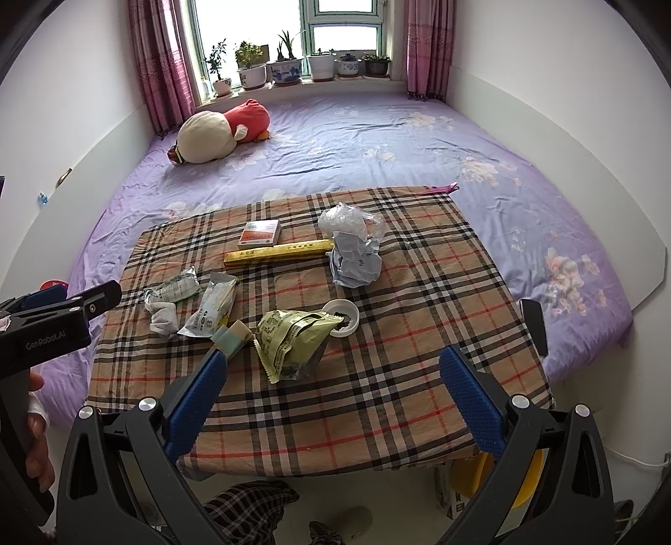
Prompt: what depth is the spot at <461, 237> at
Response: 33.8cm.

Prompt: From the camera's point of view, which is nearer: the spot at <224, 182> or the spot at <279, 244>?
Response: The spot at <279, 244>.

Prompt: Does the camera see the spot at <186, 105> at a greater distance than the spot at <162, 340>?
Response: Yes.

